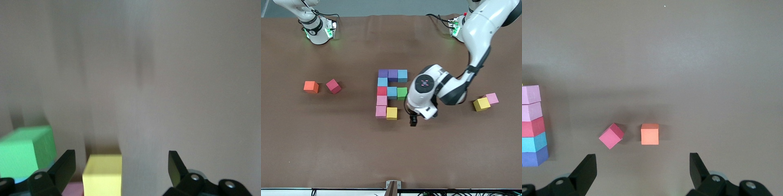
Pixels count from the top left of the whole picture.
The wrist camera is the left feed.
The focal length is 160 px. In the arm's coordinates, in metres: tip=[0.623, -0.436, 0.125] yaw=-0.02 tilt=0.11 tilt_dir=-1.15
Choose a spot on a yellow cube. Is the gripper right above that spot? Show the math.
Yellow cube: at (103, 173)
Going straight down, the gripper lands at: (122, 120)
Error right in the picture ~ -0.032 m
Error up in the picture ~ -0.062 m
Picture right, in the arm's axes = (cos(yaw), sin(yaw)) = (cos(-0.02), sin(-0.02)) = (1.000, -0.020)
Picture up, in the arm's axes = (-sin(yaw), cos(yaw)) = (0.020, 1.000)
Move = error right * picture right + error up * picture up = -0.032 * (1.000, -0.020) + (-0.062) * (0.020, 1.000) = (-0.033, -0.061) m
Target = tip + move = (0.623, -0.436) + (-0.033, -0.061) = (0.590, -0.497) m
Distance to move = sqrt((-0.033)**2 + (-0.061)**2) = 0.069 m
Lined up (within 0.02 m)? 0.069 >= 0.02, so no
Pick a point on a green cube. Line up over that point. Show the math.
Green cube: at (27, 149)
Going straight down, the gripper lands at: (122, 120)
Error right in the picture ~ -0.138 m
Error up in the picture ~ -0.018 m
Picture right, in the arm's axes = (cos(yaw), sin(yaw)) = (cos(-0.02), sin(-0.02)) = (1.000, -0.020)
Picture up, in the arm's axes = (-sin(yaw), cos(yaw)) = (0.020, 1.000)
Move = error right * picture right + error up * picture up = -0.138 * (1.000, -0.020) + (-0.018) * (0.020, 1.000) = (-0.138, -0.015) m
Target = tip + move = (0.623, -0.436) + (-0.138, -0.015) = (0.485, -0.451) m
Distance to move = sqrt((-0.138)**2 + (-0.015)**2) = 0.139 m
Lined up before the move (within 0.02 m)? 0.139 >= 0.02, so no
